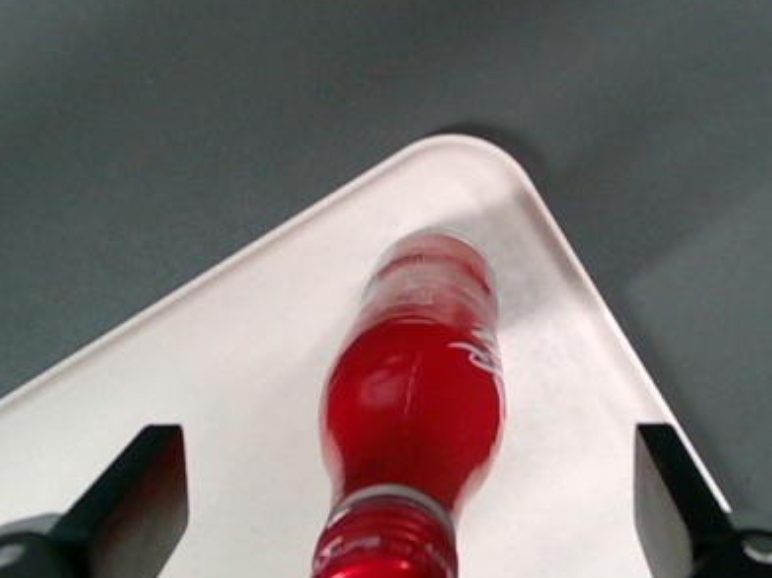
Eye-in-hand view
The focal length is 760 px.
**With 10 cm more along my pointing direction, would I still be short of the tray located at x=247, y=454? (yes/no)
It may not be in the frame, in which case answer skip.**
yes

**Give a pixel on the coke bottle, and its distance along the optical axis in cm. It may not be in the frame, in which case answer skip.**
x=409, y=427, 17.7 cm

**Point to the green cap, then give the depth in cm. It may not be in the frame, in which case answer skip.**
skip

